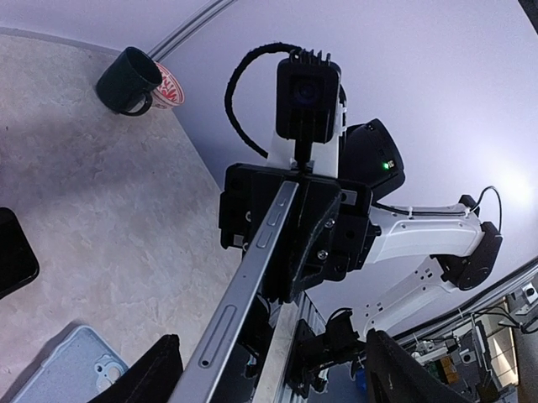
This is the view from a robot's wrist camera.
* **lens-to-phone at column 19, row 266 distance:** 19.2 cm
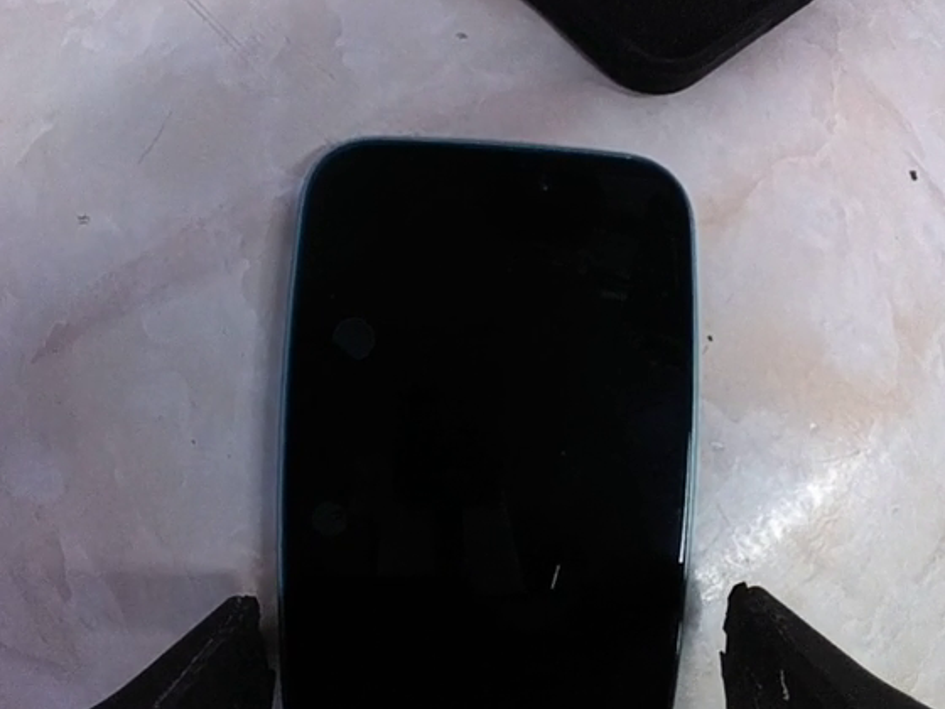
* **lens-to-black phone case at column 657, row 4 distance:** 11.8 cm
